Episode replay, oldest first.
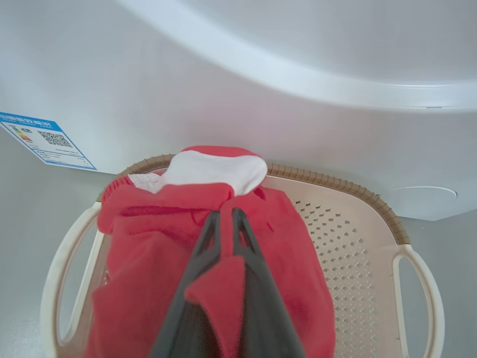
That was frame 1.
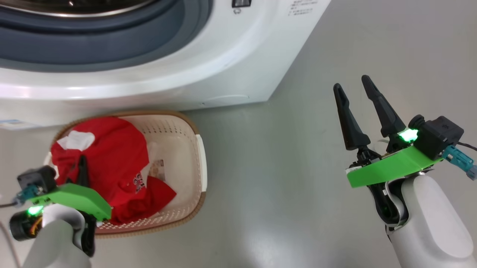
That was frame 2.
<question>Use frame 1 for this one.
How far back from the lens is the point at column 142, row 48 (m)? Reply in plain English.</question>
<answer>The point at column 142, row 48 lies at roughly 0.149m from the camera.</answer>
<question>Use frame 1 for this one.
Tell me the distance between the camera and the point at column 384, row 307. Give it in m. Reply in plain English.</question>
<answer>The camera is separated from the point at column 384, row 307 by 0.225m.</answer>
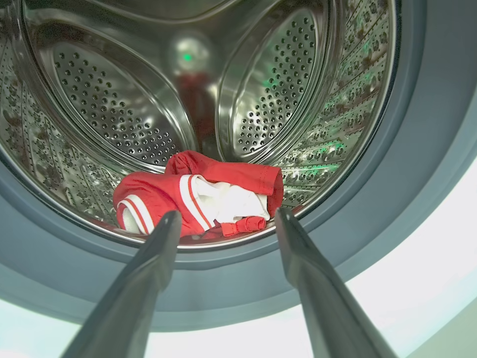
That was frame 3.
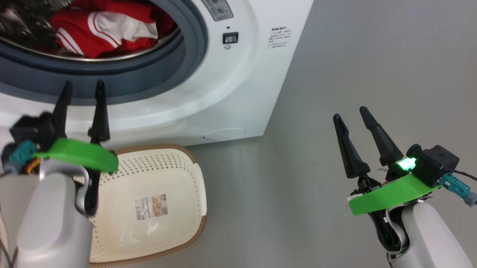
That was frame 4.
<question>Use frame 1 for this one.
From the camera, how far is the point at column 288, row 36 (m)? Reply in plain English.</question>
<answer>The distance between the camera and the point at column 288, row 36 comes out to 0.156m.</answer>
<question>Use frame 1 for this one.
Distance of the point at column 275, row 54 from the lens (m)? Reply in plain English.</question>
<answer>The point at column 275, row 54 sits 0.166m from the camera.</answer>
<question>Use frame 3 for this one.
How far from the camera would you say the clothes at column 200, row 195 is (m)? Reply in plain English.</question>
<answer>Relative to the camera, the clothes at column 200, row 195 sit at a depth of 0.263m.</answer>
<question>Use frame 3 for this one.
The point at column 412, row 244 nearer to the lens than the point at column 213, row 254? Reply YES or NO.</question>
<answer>YES.</answer>
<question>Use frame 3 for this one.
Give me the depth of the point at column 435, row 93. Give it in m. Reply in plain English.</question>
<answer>From where the picture was taken, the point at column 435, row 93 is about 0.149m away.</answer>
